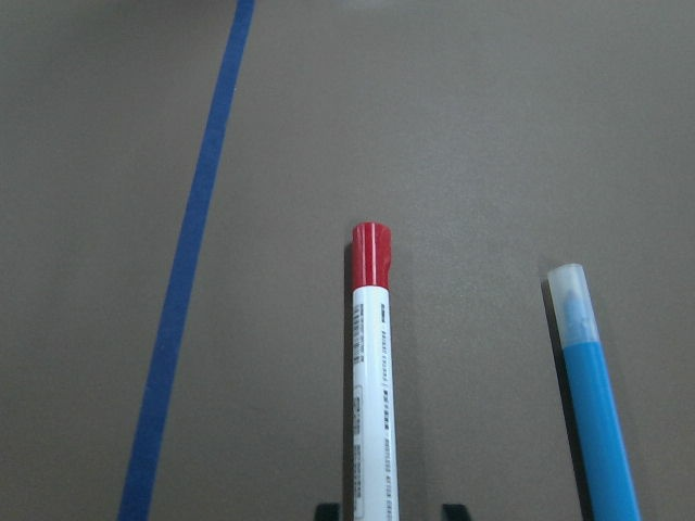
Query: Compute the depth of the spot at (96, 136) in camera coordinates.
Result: about 0.245 metres
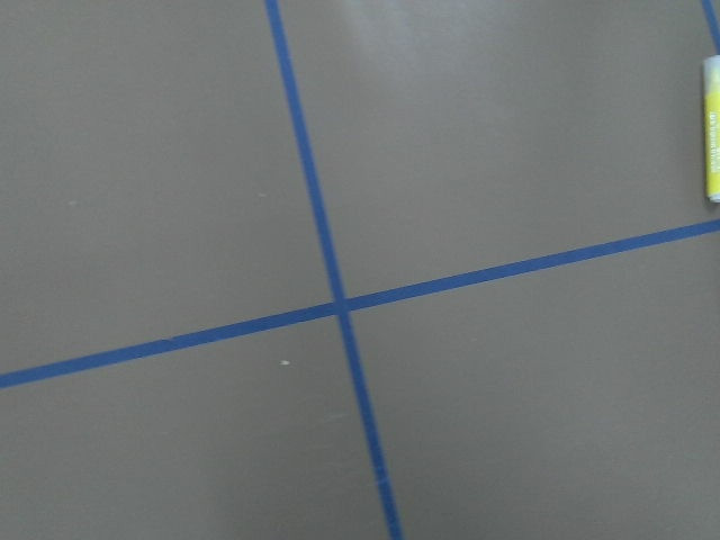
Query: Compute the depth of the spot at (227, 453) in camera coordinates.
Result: about 0.396 metres
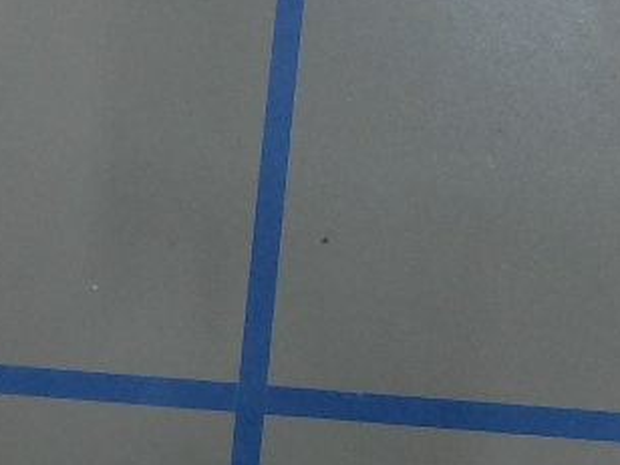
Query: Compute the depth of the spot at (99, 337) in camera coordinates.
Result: about 0.336 metres
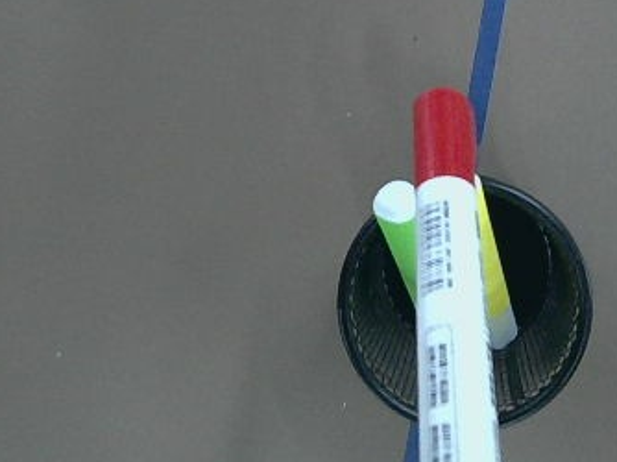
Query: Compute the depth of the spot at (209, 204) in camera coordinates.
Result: about 0.417 metres
